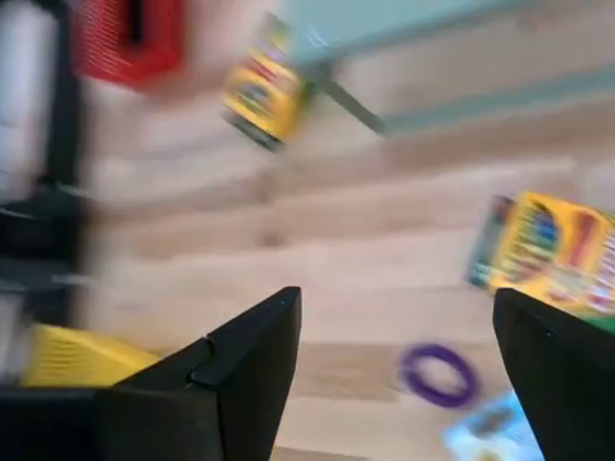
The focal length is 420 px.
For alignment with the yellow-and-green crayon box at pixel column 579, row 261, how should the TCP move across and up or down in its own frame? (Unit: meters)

right: 0.127, then down: 0.052

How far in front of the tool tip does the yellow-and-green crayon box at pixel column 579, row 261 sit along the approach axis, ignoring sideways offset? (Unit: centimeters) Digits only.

14.1

